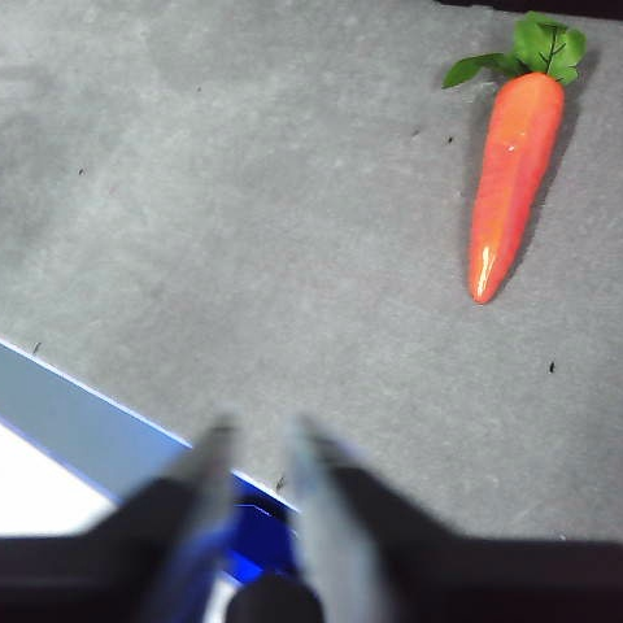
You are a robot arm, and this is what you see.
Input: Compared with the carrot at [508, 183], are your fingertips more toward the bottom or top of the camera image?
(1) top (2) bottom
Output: (2)
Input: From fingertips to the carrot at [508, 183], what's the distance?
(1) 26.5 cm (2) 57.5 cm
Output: (1)
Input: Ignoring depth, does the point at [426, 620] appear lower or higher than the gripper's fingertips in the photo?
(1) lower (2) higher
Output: (1)
